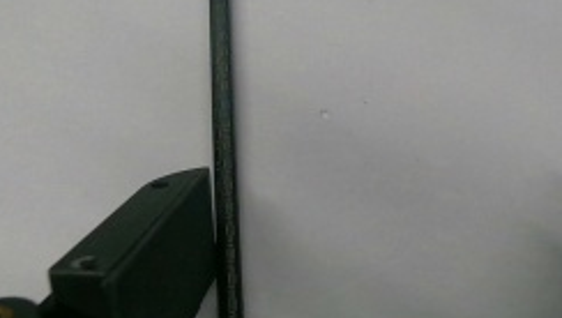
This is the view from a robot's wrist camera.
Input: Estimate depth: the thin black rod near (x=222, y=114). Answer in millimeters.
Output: about 123 millimeters
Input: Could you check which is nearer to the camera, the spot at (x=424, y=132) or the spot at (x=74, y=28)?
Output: the spot at (x=424, y=132)
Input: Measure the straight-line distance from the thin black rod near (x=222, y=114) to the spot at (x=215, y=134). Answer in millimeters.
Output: about 6 millimeters
